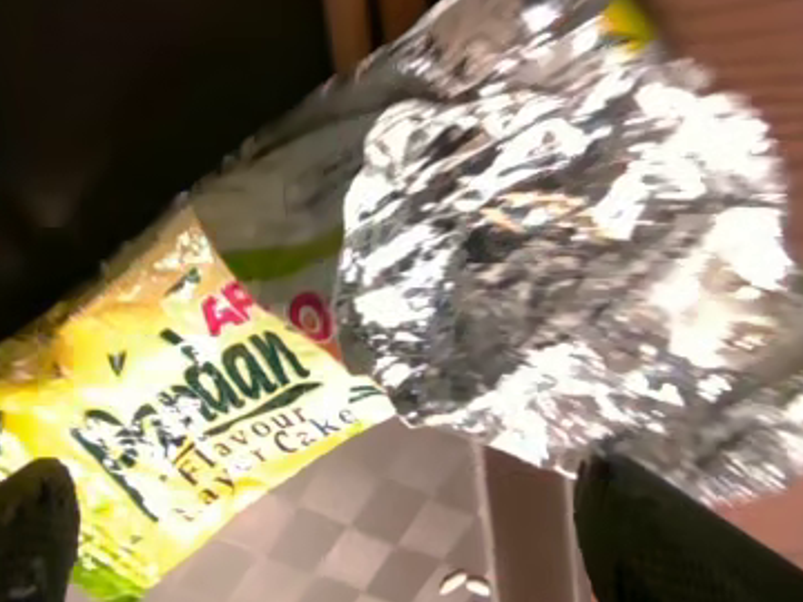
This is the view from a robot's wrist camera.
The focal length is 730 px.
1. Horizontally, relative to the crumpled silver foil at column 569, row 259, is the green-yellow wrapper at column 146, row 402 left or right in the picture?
left
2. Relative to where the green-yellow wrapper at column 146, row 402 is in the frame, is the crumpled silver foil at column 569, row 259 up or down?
up
